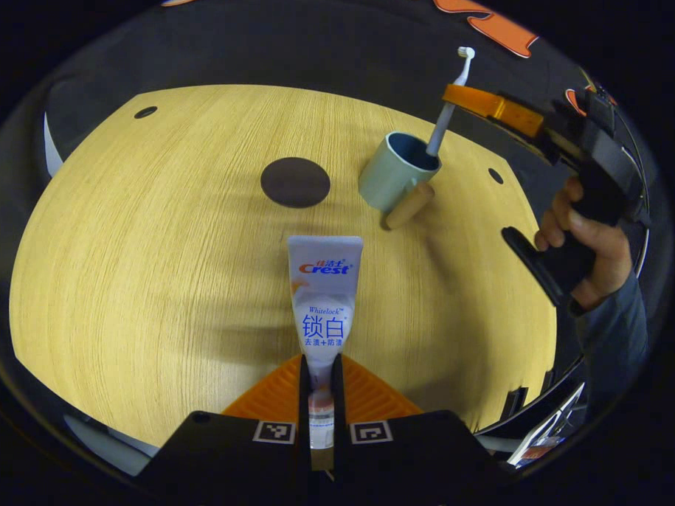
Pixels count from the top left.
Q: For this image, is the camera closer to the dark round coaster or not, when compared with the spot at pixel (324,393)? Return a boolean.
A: false
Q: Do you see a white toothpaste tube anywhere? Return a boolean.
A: true
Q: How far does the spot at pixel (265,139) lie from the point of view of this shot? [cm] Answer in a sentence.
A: The z-distance from the camera to the spot at pixel (265,139) is 39.7 centimetres.
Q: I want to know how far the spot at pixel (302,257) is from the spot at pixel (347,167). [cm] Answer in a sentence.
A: The spot at pixel (302,257) and the spot at pixel (347,167) sit about 33.2 centimetres from each other.
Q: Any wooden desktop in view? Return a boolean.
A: true
